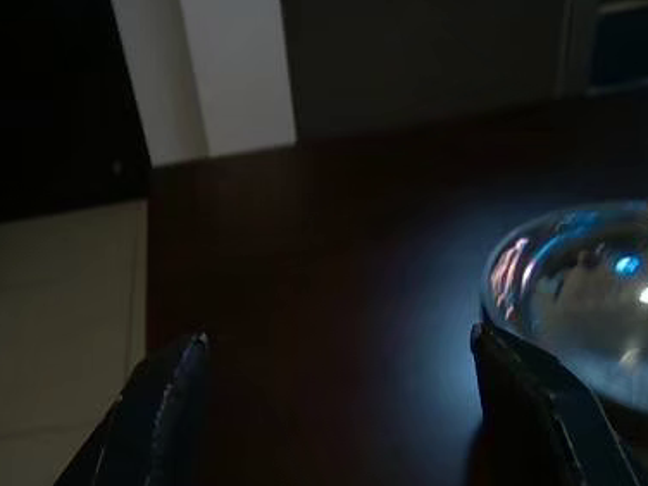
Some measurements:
What's the range from the camera to the spot at (286, 405)?
=> Roughly 368 millimetres
How far into the scene is the spot at (423, 321), counting from the camera?
=> Roughly 420 millimetres
Depth reading at the spot at (502, 388)?
=> Roughly 95 millimetres
How far does the camera sit from the spot at (548, 438)?
=> Roughly 81 millimetres
I need to know: is the spot at (595, 417) over 60 millimetres from the camera?
=> Yes
quick check: the spot at (262, 93) or the spot at (161, 319) closer to cam?
=> The spot at (161, 319)
what is distance between the spot at (286, 405) and the spot at (548, 438)
=> Roughly 298 millimetres
